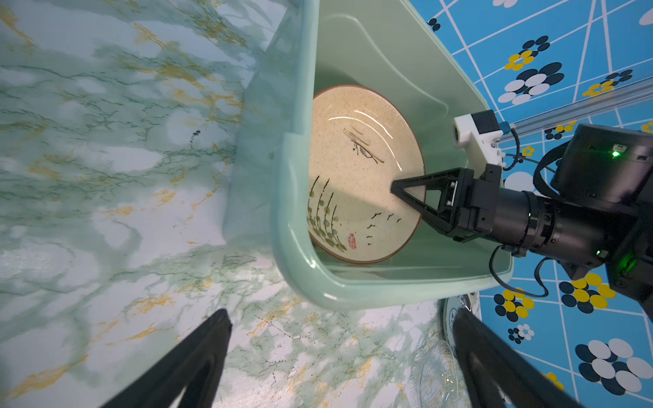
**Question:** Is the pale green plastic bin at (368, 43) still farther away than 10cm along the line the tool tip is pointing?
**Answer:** Yes.

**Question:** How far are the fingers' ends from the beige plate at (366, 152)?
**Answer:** ~211mm.

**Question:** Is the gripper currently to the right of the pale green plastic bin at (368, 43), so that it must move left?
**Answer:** No.

